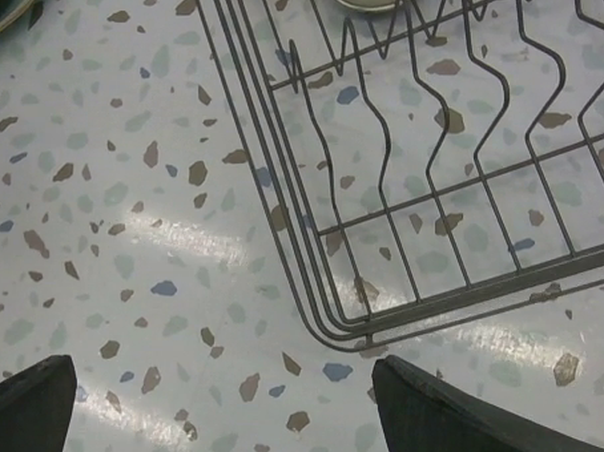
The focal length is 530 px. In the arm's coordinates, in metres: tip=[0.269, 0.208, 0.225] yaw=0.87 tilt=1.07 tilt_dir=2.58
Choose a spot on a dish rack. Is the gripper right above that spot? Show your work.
Dish rack: pixel (442, 145)
Going straight down, the gripper lands at: (303, 387)
Offset right in the image ≈ 0.098 m
Offset up in the image ≈ 0.158 m
Image right, in the arm's axes = (cos(yaw), sin(yaw)) = (cos(0.87), sin(0.87)) = (0.645, 0.764)
Image up, in the arm's axes = (-sin(yaw), cos(yaw)) = (-0.764, 0.645)
Move = offset right × image right + offset up × image up = 0.098 × (0.645, 0.764) + 0.158 × (-0.764, 0.645) = (-0.058, 0.177) m
Goal = tip + move = (0.269, 0.208) + (-0.058, 0.177) = (0.211, 0.385) m
Length of the move = √((-0.058)² + 0.177²) = 0.186 m
Lined up (within 0.02 m)? 0.186 ≥ 0.02, so no
